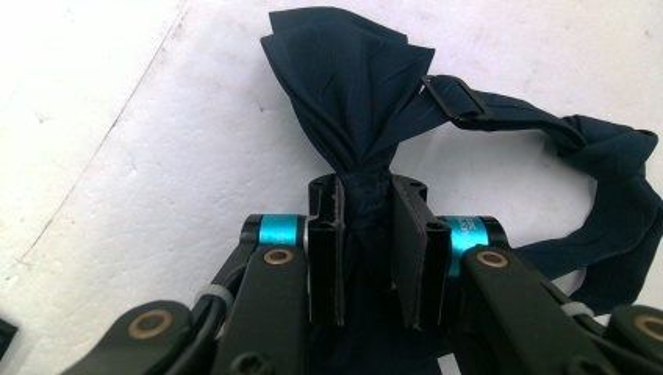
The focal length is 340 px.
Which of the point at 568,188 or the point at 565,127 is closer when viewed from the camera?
the point at 565,127

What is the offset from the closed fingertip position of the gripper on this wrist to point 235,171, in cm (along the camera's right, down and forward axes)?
(-4.2, -1.3, 0.1)

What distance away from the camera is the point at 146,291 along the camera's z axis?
0.110 metres

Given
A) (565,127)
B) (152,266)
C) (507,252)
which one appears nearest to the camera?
(507,252)

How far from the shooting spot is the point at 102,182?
114mm

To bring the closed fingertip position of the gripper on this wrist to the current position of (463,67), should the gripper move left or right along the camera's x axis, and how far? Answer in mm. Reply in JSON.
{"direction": "right", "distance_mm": 37}

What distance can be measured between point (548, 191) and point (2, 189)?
0.606 ft

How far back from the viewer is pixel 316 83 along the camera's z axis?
0.086 metres

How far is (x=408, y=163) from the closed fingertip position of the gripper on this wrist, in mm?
23

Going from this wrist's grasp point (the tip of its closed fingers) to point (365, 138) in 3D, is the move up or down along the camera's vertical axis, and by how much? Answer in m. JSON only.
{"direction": "up", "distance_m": 0.020}

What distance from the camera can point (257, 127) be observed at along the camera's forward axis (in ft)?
0.383

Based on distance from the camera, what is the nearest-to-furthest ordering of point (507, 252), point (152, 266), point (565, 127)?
point (507, 252) < point (565, 127) < point (152, 266)

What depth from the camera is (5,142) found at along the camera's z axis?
11.5cm

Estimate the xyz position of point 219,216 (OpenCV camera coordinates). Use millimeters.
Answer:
(-37, 10, 113)

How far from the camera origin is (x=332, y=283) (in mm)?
77

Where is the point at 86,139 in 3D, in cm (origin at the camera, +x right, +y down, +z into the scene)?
(-8.4, -1.6, 11.6)

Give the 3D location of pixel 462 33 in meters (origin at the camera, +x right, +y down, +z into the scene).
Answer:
(0.047, -0.055, 0.121)

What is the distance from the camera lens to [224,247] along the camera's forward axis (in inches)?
4.41

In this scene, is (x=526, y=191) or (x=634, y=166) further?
(x=526, y=191)

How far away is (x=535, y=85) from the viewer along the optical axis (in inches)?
4.69

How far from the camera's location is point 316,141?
0.088m

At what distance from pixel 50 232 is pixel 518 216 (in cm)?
15.7

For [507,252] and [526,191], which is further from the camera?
[526,191]

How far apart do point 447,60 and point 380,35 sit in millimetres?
28

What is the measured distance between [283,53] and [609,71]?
0.382ft

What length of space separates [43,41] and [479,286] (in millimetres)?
158
